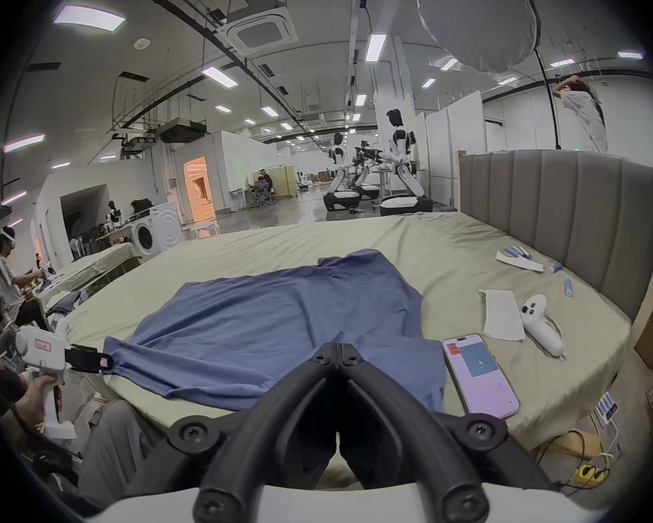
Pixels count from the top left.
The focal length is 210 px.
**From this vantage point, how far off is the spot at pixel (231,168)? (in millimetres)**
6781 mm

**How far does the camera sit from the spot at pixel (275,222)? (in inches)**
172.9 in

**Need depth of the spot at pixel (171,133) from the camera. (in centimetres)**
473.0 cm

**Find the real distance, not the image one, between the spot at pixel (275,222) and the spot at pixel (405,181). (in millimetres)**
2863 mm

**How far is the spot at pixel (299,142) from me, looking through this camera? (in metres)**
7.243 m

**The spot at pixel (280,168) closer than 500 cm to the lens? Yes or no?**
No

